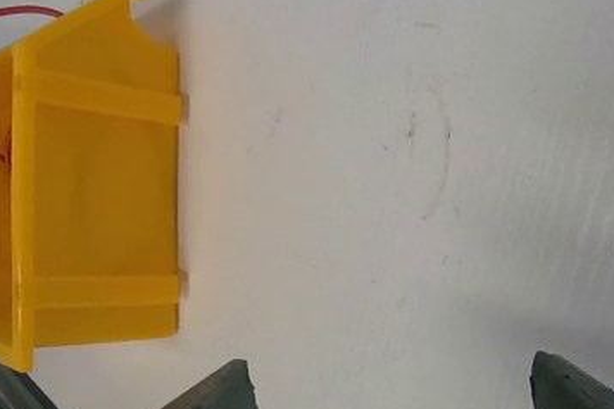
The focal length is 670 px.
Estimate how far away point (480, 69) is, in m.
0.212
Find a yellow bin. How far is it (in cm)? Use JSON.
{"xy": [62, 232], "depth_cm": 29.8}
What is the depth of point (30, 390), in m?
0.509
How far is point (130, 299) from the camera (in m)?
0.323
